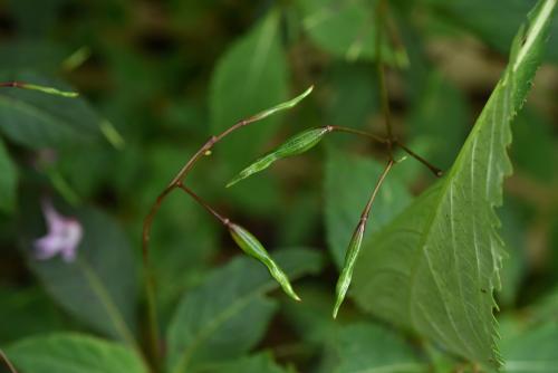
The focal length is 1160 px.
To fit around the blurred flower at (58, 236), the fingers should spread 0.6 inches.
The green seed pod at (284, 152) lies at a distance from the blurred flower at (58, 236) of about 3.7 inches.
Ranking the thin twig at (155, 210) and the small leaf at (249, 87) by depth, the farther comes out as the small leaf.
